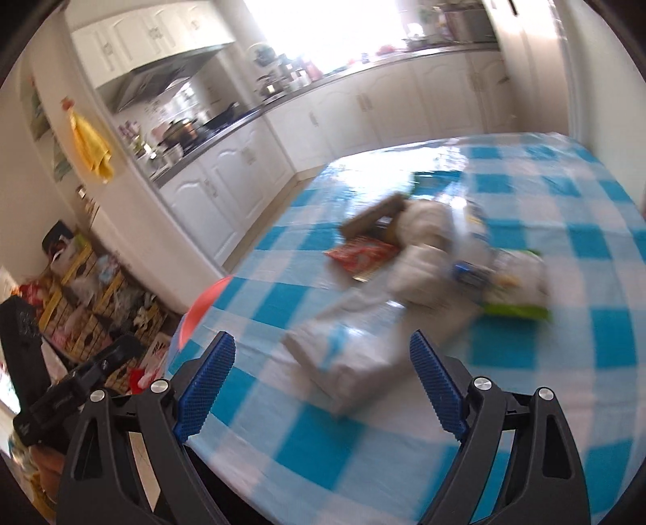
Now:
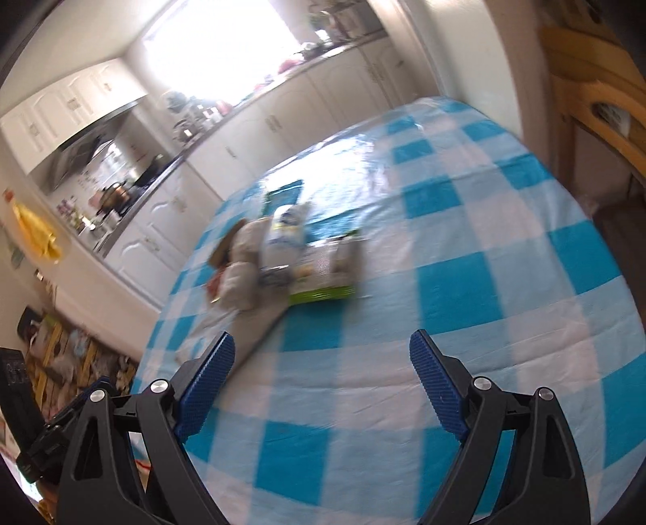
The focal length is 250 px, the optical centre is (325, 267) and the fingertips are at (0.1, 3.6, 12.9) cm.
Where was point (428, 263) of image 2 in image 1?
[597, 307]
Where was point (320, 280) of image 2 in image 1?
[525, 295]
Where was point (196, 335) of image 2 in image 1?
[330, 318]
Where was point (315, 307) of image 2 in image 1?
[504, 322]
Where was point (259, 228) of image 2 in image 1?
[446, 213]
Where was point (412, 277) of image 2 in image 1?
[587, 316]
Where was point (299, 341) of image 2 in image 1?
[489, 356]
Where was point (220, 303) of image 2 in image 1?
[393, 288]
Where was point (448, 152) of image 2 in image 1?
[594, 202]
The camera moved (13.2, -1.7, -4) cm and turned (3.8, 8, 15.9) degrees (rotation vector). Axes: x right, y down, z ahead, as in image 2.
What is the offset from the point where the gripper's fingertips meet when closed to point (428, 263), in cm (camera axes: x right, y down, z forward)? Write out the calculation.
Same point in image 1: (597, 307)
Lens distortion: too large to triangulate
Depth ≈ 17.7 cm
Right of the camera ≈ 7.8 cm
Down from the camera ≈ -0.3 cm
From the fingertips = (right, down, depth) - fingertips = (7.8, -0.3, 17.7) - (0.1, 3.6, 12.9) = (7.7, -3.9, 4.8) cm
Between the fingers? no
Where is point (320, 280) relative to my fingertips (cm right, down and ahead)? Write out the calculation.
Same point in image 1: (525, 295)
Lens distortion: too large to triangulate
Depth ≈ 19.8 cm
Right of the camera = (x - centre x) × depth / focal length = (320 - 325) × 19.8 / 250 = -0.4 cm
Down from the camera = (y - centre y) × depth / focal length = (280 - 267) × 19.8 / 250 = 1.0 cm
From the fingertips = (right, down, depth) - fingertips = (-0.4, 1.0, 19.8) - (0.1, 3.6, 12.9) = (-0.5, -2.6, 6.9) cm
Between the fingers? no
